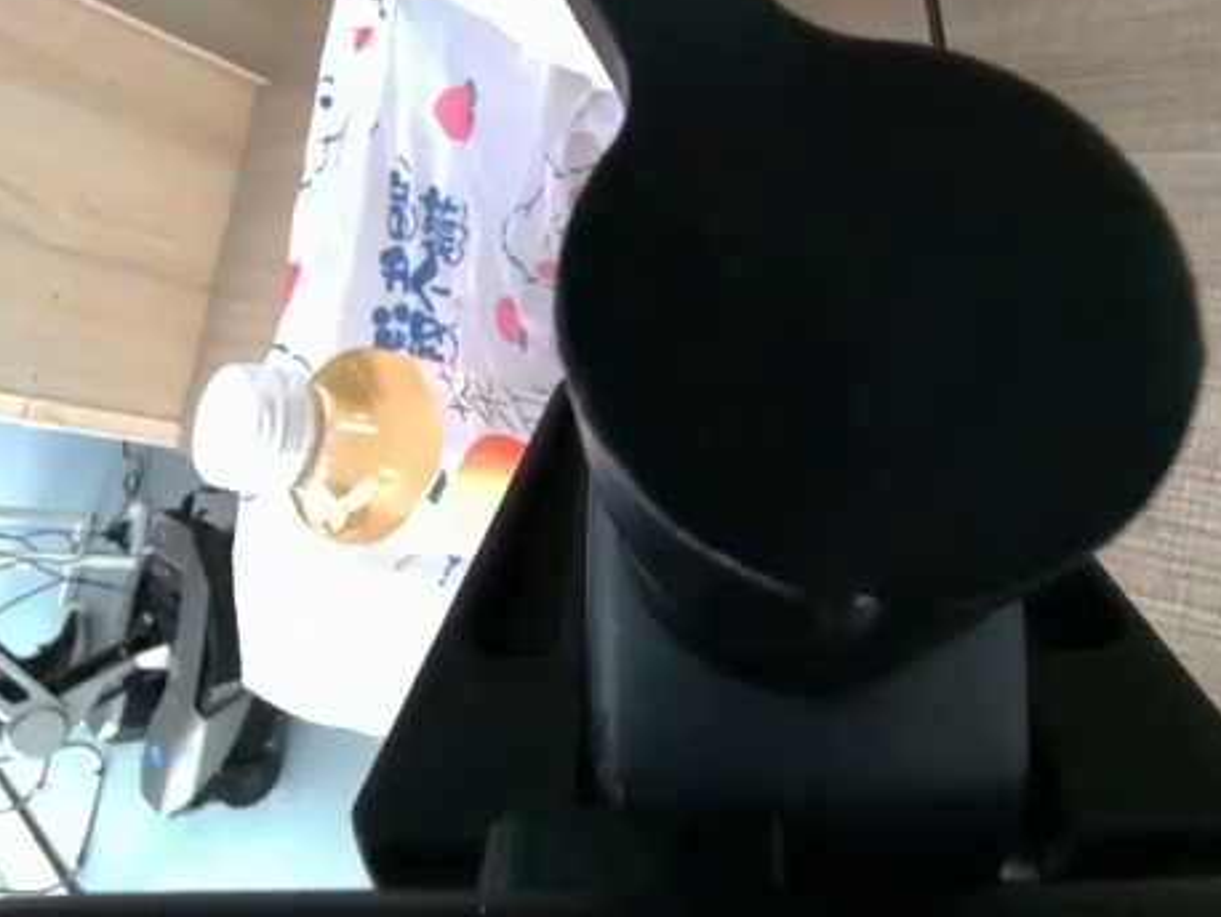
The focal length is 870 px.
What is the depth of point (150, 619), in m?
1.824
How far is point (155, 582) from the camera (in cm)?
184.9
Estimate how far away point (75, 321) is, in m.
0.678
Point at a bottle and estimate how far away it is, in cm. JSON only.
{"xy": [390, 438], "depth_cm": 28.7}
